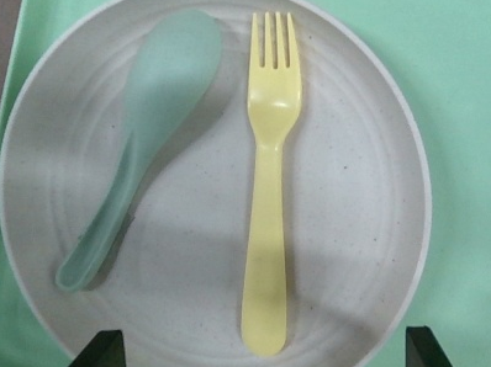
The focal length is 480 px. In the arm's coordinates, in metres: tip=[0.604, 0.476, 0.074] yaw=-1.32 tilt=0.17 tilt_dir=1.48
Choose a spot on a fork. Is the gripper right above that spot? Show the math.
Fork: at (269, 200)
Going straight down, the gripper lands at: (297, 278)
Gap right in the picture: about -0.012 m
Gap up in the picture: about 0.039 m
Picture right, in the arm's axes = (cos(yaw), sin(yaw)) = (cos(-1.32), sin(-1.32)) = (0.248, -0.969)
Picture up, in the arm's axes = (-sin(yaw), cos(yaw)) = (0.969, 0.248)
Move = gap right * picture right + gap up * picture up = -0.012 * (0.248, -0.969) + 0.039 * (0.969, 0.248) = (0.035, 0.021) m
New position = tip + move = (0.604, 0.476) + (0.035, 0.021) = (0.639, 0.497) m
Length of the move = sqrt(0.035^2 + 0.021^2) = 0.041 m
Lined up (within 0.02 m)? 0.041 >= 0.02, so no
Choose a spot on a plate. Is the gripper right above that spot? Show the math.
Plate: at (357, 237)
Going straight down, the gripper lands at: (297, 278)
Gap right in the picture: about 0.029 m
Gap up in the picture: about 0.020 m
Picture right, in the arm's axes = (cos(yaw), sin(yaw)) = (cos(-1.32), sin(-1.32)) = (0.248, -0.969)
Picture up, in the arm's axes = (-sin(yaw), cos(yaw)) = (0.969, 0.248)
Move = gap right * picture right + gap up * picture up = 0.029 * (0.248, -0.969) + 0.020 * (0.969, 0.248) = (0.027, -0.023) m
New position = tip + move = (0.604, 0.476) + (0.027, -0.023) = (0.631, 0.453) m
Length of the move = sqrt(0.027^2 + (-0.023)^2) = 0.035 m
Lined up (within 0.02 m)? 0.035 >= 0.02, so no
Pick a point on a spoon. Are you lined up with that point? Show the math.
Spoon: at (141, 144)
Going straight down, the gripper lands at: (297, 278)
Gap right in the picture: about -0.069 m
Gap up in the picture: about 0.066 m
Picture right, in the arm's axes = (cos(yaw), sin(yaw)) = (cos(-1.32), sin(-1.32)) = (0.248, -0.969)
Picture up, in the arm's axes = (-sin(yaw), cos(yaw)) = (0.969, 0.248)
Move = gap right * picture right + gap up * picture up = -0.069 * (0.248, -0.969) + 0.066 * (0.969, 0.248) = (0.047, 0.083) m
New position = tip + move = (0.604, 0.476) + (0.047, 0.083) = (0.651, 0.559) m
Length of the move = sqrt(0.047^2 + 0.083^2) = 0.095 m
Lined up (within 0.02 m)? 0.095 >= 0.02, so no
